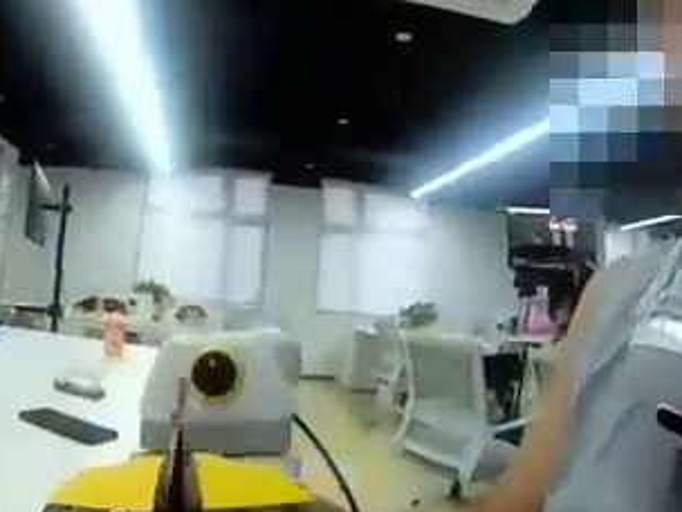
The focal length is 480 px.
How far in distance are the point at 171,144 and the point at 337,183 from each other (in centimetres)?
205.6

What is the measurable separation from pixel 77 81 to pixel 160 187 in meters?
2.207

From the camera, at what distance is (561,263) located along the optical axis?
2.656 meters

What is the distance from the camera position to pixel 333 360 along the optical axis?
535.0 centimetres

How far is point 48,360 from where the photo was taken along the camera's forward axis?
3.713 ft

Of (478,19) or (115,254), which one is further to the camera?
(115,254)

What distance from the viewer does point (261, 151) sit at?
487.2cm

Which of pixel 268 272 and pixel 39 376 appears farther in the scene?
pixel 268 272

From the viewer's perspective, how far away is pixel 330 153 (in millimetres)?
4938

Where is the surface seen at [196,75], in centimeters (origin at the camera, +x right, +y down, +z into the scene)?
(-101.3, -134.0, 318.9)

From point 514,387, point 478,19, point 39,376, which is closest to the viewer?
point 39,376

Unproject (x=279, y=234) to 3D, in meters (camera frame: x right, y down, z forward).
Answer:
(-0.721, -0.248, 5.489)

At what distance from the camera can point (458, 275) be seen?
19.201 ft

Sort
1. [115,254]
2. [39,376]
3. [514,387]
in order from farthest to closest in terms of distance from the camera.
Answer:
[115,254] → [514,387] → [39,376]

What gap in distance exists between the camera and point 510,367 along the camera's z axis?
3913mm

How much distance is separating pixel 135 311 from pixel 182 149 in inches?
83.56

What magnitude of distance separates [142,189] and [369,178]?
2729 millimetres

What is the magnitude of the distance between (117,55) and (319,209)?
3298mm

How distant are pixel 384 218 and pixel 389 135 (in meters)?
1.513

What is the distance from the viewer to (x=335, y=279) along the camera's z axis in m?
5.529

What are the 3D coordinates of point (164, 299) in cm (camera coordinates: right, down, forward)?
(-146.2, 37.6, 375.3)

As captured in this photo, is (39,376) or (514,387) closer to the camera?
(39,376)

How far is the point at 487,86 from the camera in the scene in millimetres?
3321
